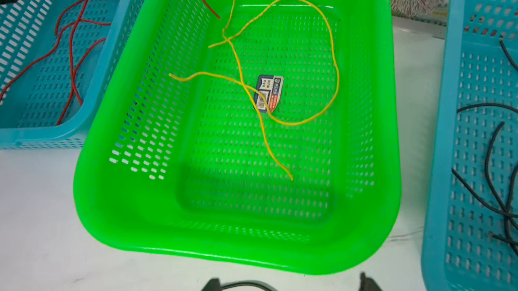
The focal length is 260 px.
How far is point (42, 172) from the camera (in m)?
0.331
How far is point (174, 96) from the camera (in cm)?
30.7
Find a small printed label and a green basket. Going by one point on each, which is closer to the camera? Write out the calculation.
Small printed label: pixel (268, 87), depth: about 34.0 cm
Green basket: pixel (180, 185), depth: about 30.3 cm
Compare the depths: 30.3 < 34.0
Closer: green basket
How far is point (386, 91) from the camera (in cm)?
22.1
